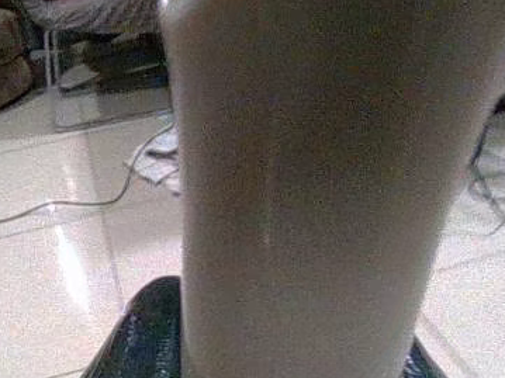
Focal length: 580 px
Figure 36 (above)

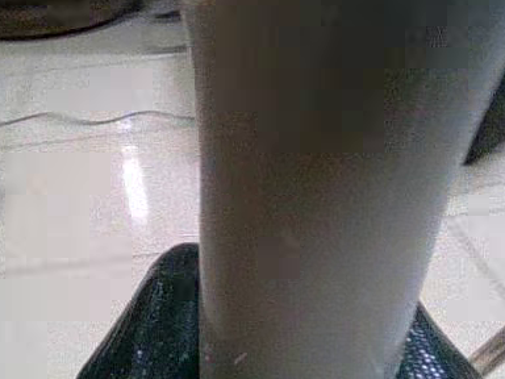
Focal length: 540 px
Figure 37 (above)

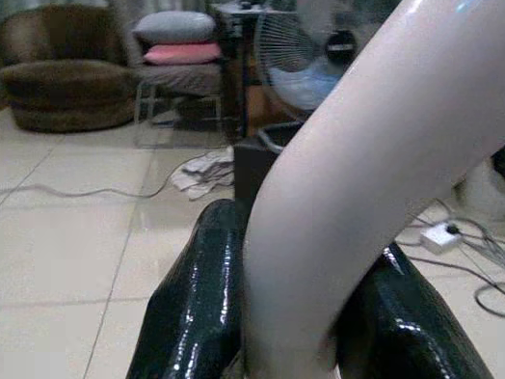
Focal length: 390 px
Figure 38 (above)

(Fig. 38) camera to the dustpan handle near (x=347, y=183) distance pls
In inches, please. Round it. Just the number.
2

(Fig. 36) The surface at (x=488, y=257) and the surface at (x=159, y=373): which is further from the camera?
surface at (x=488, y=257)

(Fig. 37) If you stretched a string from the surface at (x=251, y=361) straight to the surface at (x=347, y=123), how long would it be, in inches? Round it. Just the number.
1

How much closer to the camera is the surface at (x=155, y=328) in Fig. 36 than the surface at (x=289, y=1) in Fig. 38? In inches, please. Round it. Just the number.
36

